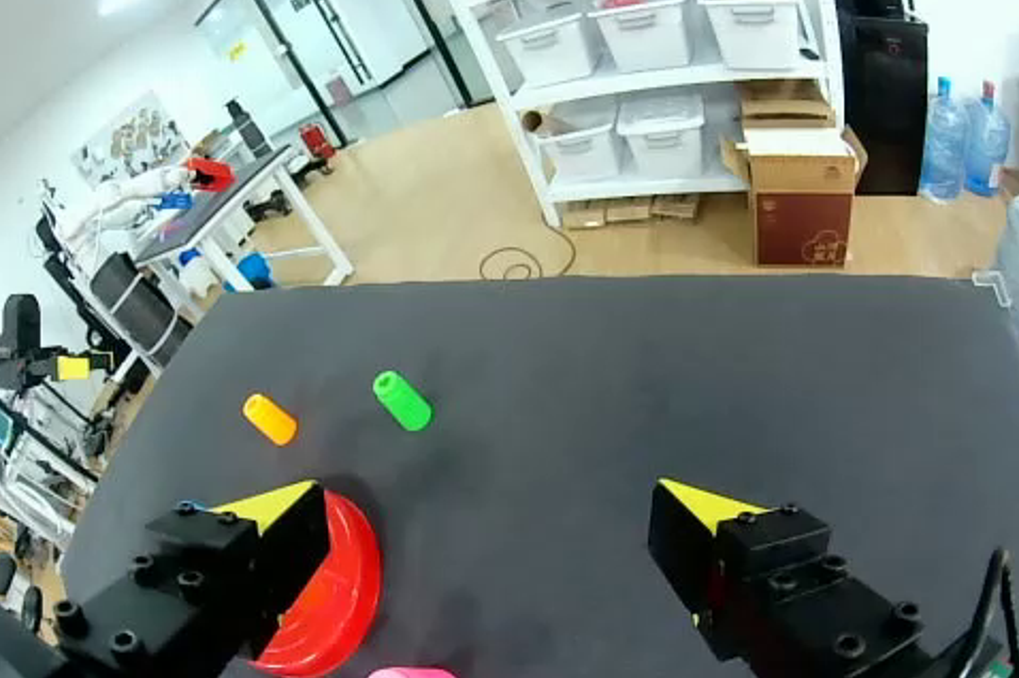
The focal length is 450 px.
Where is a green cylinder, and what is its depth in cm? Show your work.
Position in the image: (393, 389)
Edge pixels: (377, 376), (426, 425)
Apparent size = √((426 − 377)² + (425 − 376)²) = 69 px
Physical size ≈ 5.7 cm
Depth = focal length × physical size ÷ apparent size = 450 × 5.7 ÷ 69 = 37.2 cm
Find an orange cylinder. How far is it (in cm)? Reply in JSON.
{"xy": [265, 414], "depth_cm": 41.0}
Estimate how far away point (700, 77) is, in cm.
120.1
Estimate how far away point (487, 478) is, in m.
0.320
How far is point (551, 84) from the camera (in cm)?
147.9
